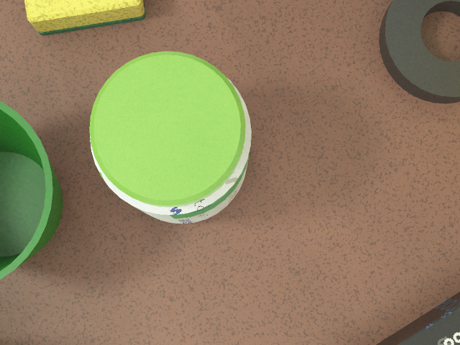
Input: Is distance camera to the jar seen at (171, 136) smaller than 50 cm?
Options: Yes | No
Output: Yes
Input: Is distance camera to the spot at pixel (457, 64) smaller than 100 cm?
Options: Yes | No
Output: Yes
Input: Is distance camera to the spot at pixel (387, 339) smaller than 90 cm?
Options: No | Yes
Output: Yes
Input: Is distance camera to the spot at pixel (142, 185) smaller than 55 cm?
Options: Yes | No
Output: Yes
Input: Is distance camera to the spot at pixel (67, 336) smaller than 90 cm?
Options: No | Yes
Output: Yes
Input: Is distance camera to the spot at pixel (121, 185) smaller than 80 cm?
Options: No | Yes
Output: Yes
